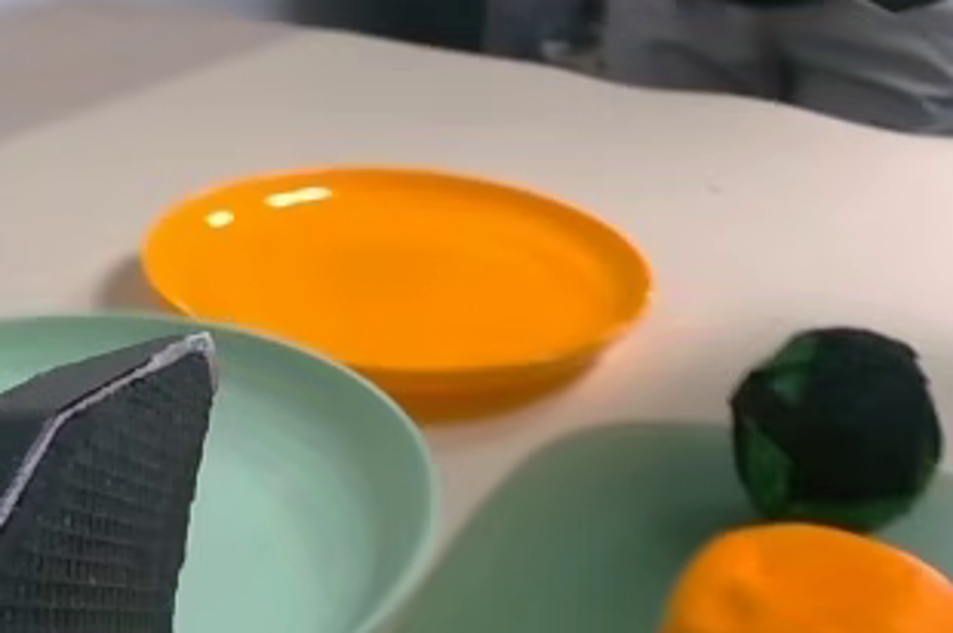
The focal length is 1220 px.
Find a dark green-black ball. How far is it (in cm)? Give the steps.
Position in the image: (840, 444)
Opposite edges: (733, 430), (939, 430)
Size in pixels = 939 − 733 = 206 px
Physical size ≈ 5.5 cm
Depth = focal length × physical size ÷ size in pixels = 1220 × 5.5 ÷ 206 = 32.6 cm
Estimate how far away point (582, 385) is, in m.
0.432
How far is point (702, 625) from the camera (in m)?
0.235
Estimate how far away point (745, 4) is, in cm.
96.3
